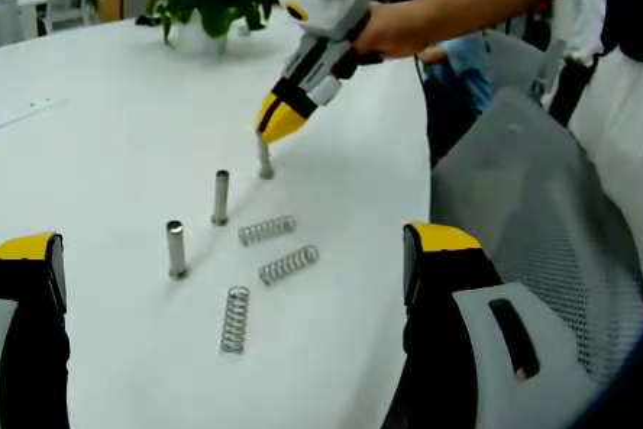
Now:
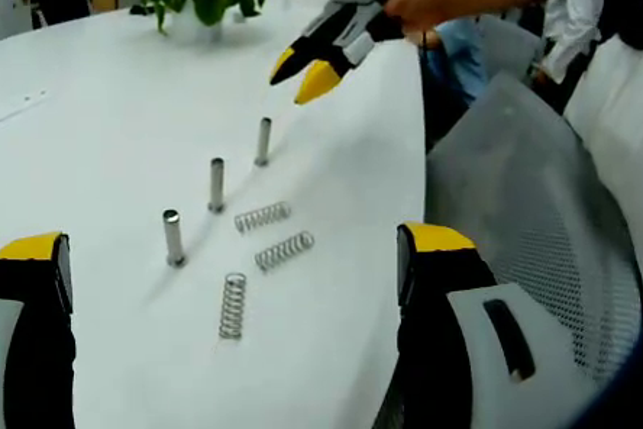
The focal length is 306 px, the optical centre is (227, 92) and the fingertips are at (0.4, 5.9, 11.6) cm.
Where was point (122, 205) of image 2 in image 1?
[125, 214]
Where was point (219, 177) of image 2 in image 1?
[223, 189]
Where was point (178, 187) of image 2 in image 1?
[182, 199]
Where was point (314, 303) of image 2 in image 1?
[317, 318]
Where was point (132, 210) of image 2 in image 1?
[134, 219]
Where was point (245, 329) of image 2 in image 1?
[247, 343]
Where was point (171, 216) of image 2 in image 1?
[175, 227]
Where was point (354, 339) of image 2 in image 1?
[355, 353]
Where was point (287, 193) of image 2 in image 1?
[292, 207]
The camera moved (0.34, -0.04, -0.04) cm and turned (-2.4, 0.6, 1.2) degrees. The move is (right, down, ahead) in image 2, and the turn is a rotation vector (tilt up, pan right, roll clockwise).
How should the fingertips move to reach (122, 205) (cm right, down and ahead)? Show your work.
In image 1: (125, 214)
Lens distortion: too large to triangulate
Depth by eye ≈ 27.8 cm
Right of the camera ≈ -10.5 cm
Down from the camera ≈ 11.2 cm
Offset = (right, down, depth) − fingertips = (-10.5, 11.2, 27.8) − (0.4, 5.9, 11.6) = (-10.9, 5.3, 16.2) cm
Between the fingers? no
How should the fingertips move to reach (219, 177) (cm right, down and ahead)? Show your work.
In image 1: (223, 189)
Lens distortion: small
Without the rotation = (223, 189) rotated by (2.4, -0.6, -1.2) degrees = (222, 175)
Shift in x = 222 − 219 = 3 px, too small to triangulate
Depth by eye ≈ 26.2 cm
Right of the camera ≈ -0.7 cm
Down from the camera ≈ 7.5 cm
Offset = (right, down, depth) − fingertips = (-0.7, 7.5, 26.2) − (0.4, 5.9, 11.6) = (-1.1, 1.6, 14.6) cm
Between the fingers? no
